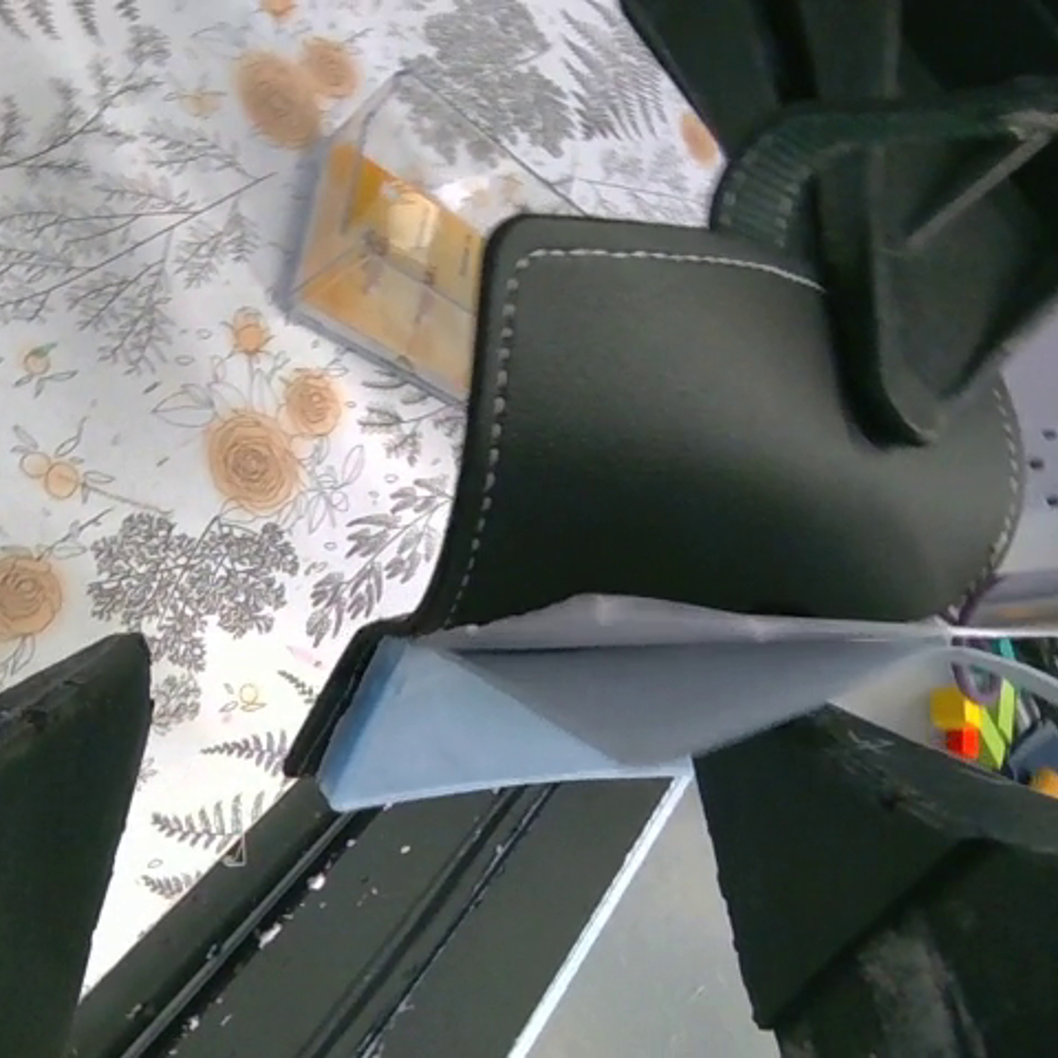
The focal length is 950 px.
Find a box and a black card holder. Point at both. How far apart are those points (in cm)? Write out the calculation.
Box: pixel (408, 208), depth: about 44.0 cm
Black card holder: pixel (682, 479), depth: about 12.0 cm
Difference in the image plane: about 15.1 cm
Depth difference = 44.0 - 12.0 = 32.0 cm
Total distance = sqrt(difference in the image plane^2 + depth difference^2) = sqrt(15.1^2 + 32.0^2) = 35.4 cm
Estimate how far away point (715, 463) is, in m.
0.122
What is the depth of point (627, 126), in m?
0.611
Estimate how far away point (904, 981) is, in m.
0.081
